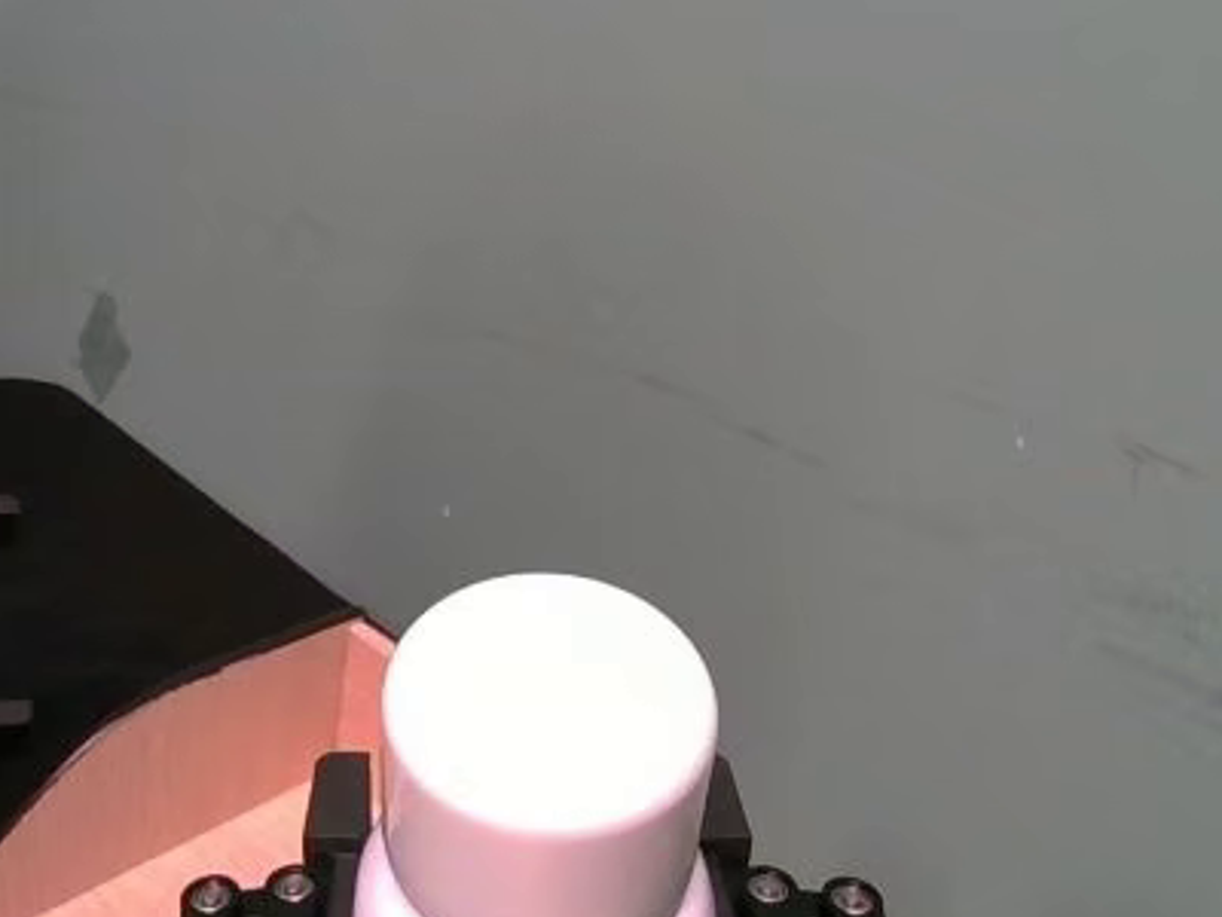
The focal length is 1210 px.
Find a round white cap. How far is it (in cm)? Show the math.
Pixel: (551, 707)
Endpoints: (386, 771), (707, 771)
Apparent size = 707 - 386 = 321 px
True size: about 3.1 cm
Depth = focal length * true size / apparent size = 1210 * 3.1 / 321 = 11.7 cm
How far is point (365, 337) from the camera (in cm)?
59.7
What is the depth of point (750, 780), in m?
0.472
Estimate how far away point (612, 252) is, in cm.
47.1
